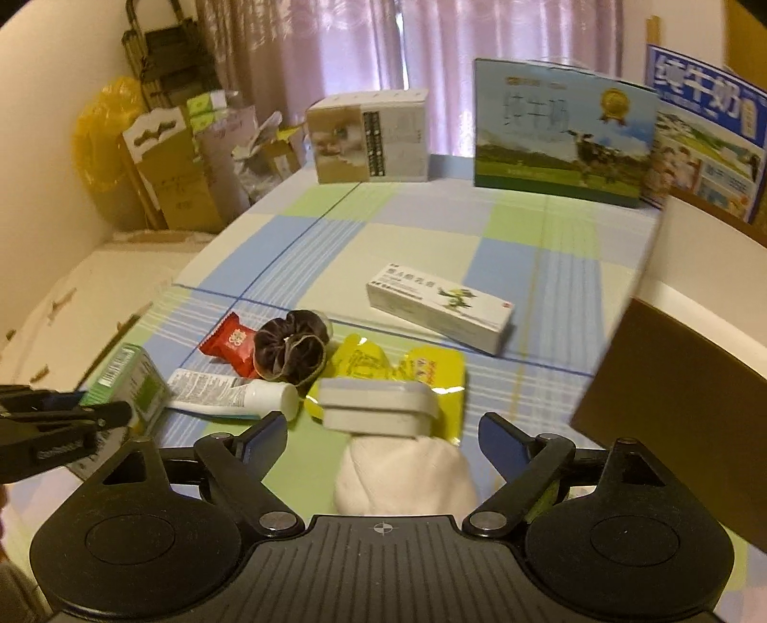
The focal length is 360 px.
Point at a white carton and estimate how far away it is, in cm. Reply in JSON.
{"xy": [454, 310], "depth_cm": 28.5}
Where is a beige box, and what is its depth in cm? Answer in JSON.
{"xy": [374, 135], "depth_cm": 47.8}
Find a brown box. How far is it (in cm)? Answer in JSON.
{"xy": [680, 381], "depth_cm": 13.9}
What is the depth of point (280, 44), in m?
1.179
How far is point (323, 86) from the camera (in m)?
1.298
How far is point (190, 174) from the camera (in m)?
0.951
